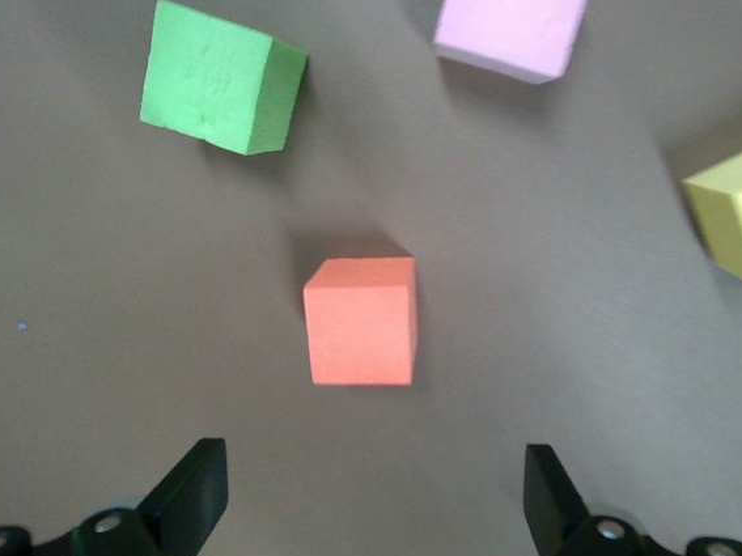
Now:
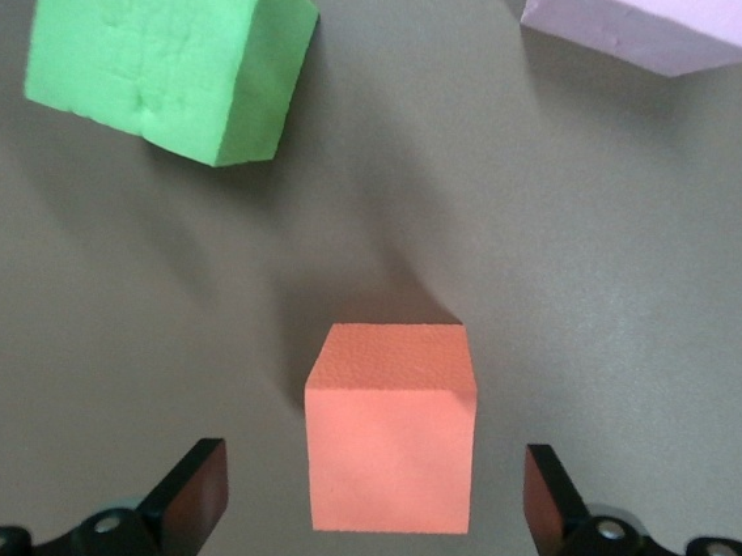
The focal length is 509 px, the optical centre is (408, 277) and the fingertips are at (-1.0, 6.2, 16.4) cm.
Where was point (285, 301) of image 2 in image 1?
[293, 245]
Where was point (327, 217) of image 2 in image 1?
[319, 187]
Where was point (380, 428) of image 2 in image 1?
[351, 313]
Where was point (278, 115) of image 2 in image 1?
[284, 122]
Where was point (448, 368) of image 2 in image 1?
[397, 278]
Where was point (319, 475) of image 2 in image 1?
[316, 347]
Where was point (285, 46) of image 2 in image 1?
[286, 80]
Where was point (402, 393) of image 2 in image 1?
[363, 289]
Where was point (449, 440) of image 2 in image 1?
[396, 320]
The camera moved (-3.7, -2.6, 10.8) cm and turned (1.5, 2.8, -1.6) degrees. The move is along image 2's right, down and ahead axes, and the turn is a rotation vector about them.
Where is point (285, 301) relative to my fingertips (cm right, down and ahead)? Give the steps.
In image 1: (293, 245)
Lens distortion: small
With the camera's turn undone = (293, 245) rotated by (-1.5, -2.8, 1.6) degrees = (267, 254)
Disparity in y = 254 − 301 = -47 px
Pixels from centre = 254 − 277 = -23 px
Depth = (focal length × move down − pixels from centre × move ahead) ÷ disparity = (509 × (-2.6) − (-23) × 10.8) ÷ (-47) = (-1323.4 − (-248.4)) ÷ (-47) = -1075 ÷ (-47) = 22.9 cm
Right of the camera = (x − centre x) × depth ÷ focal length = (285 − 408) × 22.9 ÷ 509 = -5.5 cm
Down from the camera = (y − centre y) × depth ÷ focal length = (301 − 277) × 22.9 ÷ 509 = 1.1 cm
Offset = (right, down, depth) − fingertips = (-5.5, 1.1, 22.9) − (-1.0, 6.2, 16.4) = (-4.5, -5.1, 6.5) cm
Between the fingers? no
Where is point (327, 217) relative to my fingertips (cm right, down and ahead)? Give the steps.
In image 1: (319, 187)
Lens distortion: small
With the camera's turn undone = (319, 187) rotated by (-1.5, -2.8, 1.6) degrees = (296, 197)
Disparity in x = 296 − 327 = -31 px
Pixels from centre = 296 − 408 = -112 px
Depth = (focal length × move right − pixels from centre × move ahead) ÷ disparity = (509 × (-3.7) − (-112) × 10.8) ÷ (-31) = (-1883.3 − (-1209.6)) ÷ (-31) = -673.7 ÷ (-31) = 21.7 cm
Right of the camera = (x − centre x) × depth ÷ focal length = (327 − 408) × 21.7 ÷ 509 = -3.5 cm
Down from the camera = (y − centre y) × depth ÷ focal length = (217 − 277) × 21.7 ÷ 509 = -2.6 cm
Offset = (right, down, depth) − fingertips = (-3.5, -2.6, 21.7) − (-1.0, 6.2, 16.4) = (-2.5, -8.8, 5.3) cm
Between the fingers? no
